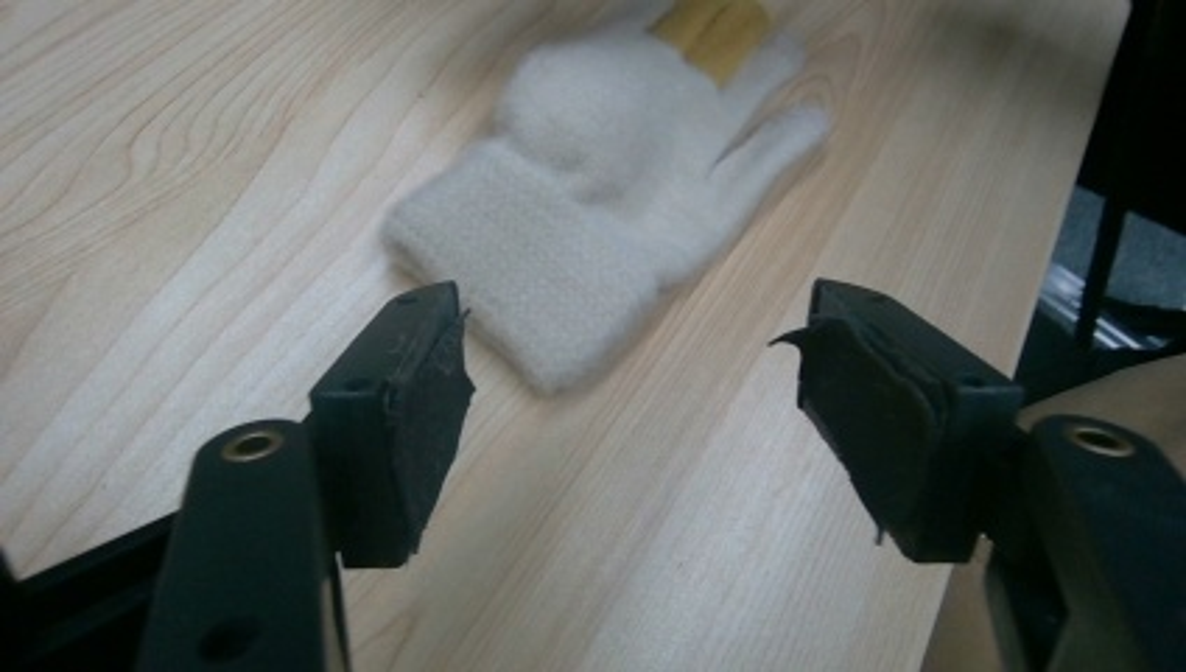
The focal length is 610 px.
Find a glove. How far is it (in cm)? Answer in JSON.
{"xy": [586, 205], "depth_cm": 19.5}
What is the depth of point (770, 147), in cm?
23.1
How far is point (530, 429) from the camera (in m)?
0.177
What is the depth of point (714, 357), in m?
0.199
